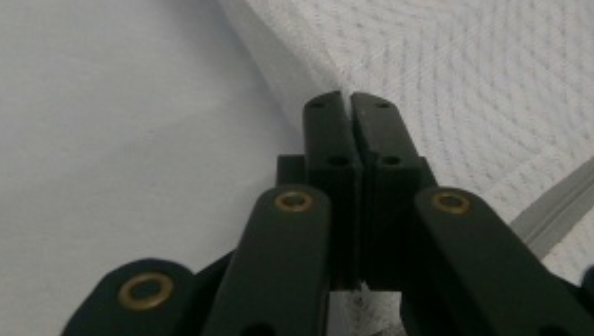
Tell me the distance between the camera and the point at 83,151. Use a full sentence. From the lens, the point at 83,151 is about 11.2 cm away.
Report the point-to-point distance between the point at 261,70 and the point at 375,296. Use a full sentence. The point at 261,70 and the point at 375,296 sit about 6.1 cm from each other.
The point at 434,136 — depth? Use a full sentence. From the lens, the point at 434,136 is about 13.8 cm away.
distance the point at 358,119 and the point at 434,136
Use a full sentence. As the crow flies, the point at 358,119 to the point at 434,136 is 4.7 cm.
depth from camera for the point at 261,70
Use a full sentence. The z-distance from the camera to the point at 261,70 is 11.7 cm.
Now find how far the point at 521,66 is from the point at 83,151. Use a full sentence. Going straight from the point at 83,151 to the point at 521,66 covers 14.0 cm.
